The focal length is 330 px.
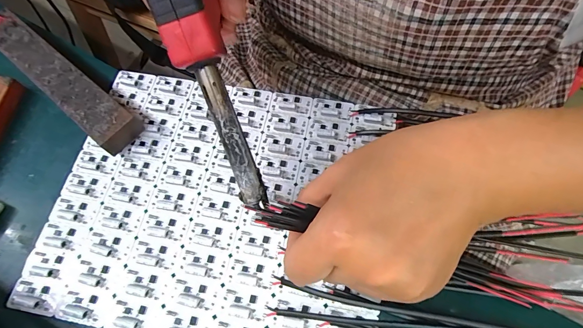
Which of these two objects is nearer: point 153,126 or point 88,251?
point 88,251

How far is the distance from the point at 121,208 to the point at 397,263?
0.201 metres

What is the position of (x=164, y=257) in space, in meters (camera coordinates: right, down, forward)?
(-0.089, 0.066, 0.229)

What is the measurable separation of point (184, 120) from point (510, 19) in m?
0.238

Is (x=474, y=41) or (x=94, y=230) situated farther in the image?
(x=94, y=230)

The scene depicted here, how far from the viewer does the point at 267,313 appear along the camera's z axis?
0.694 ft

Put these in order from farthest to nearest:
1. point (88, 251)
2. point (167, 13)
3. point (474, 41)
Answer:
point (88, 251)
point (474, 41)
point (167, 13)

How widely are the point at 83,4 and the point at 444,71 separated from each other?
765 millimetres

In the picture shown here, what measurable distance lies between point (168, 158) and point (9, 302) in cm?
13.8

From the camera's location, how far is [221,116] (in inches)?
7.50

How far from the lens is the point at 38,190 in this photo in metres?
0.255

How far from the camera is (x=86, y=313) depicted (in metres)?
0.214

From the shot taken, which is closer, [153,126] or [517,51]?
[517,51]

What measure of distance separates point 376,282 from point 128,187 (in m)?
0.197

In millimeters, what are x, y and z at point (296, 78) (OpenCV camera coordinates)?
(5, -81, 312)

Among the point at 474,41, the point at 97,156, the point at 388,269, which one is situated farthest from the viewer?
the point at 97,156

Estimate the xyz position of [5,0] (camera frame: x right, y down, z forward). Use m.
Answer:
(-0.431, -0.246, 0.512)

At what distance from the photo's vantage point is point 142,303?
0.712 feet

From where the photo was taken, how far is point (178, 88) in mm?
287

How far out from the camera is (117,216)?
9.56 inches

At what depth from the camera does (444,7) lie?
0.184 m

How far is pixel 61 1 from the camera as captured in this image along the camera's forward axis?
0.686 metres

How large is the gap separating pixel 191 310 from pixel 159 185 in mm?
95
